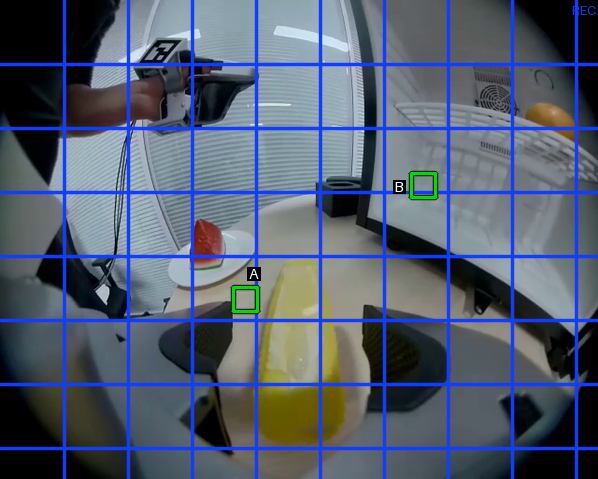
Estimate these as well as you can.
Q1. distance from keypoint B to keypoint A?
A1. The Euclidean distance from keypoint B to keypoint A measures 10.0 inches.

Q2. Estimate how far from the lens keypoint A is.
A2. Keypoint A appears at a camera distance of 5.8 inches.

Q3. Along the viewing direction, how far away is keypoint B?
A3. Relative to the camera, keypoint B sits at a depth of 5.3 inches.

